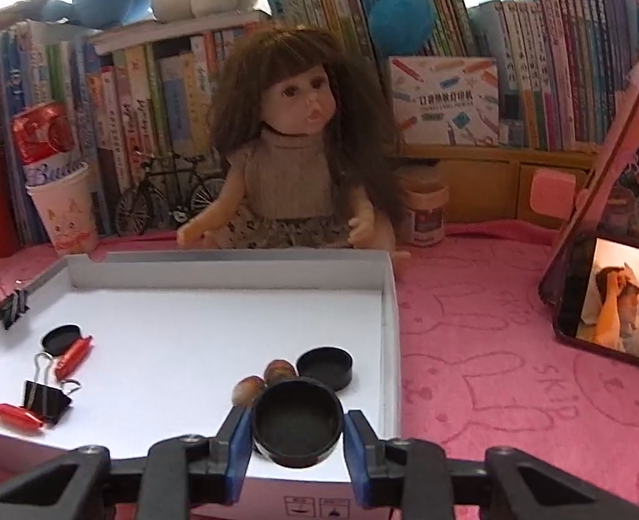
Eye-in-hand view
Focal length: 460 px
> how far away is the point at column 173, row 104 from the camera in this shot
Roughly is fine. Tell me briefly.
The z-distance from the camera to the point at column 173, row 104 is 52 centimetres.
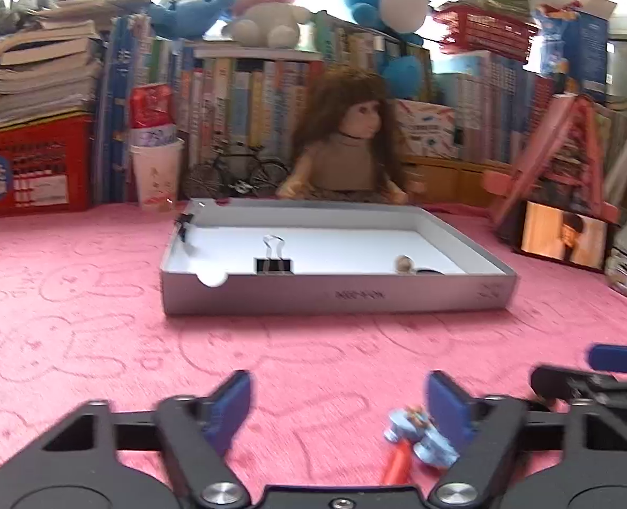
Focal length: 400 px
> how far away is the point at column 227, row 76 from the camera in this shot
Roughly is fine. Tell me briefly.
The z-distance from the camera to the point at column 227, row 76 is 59 centimetres.
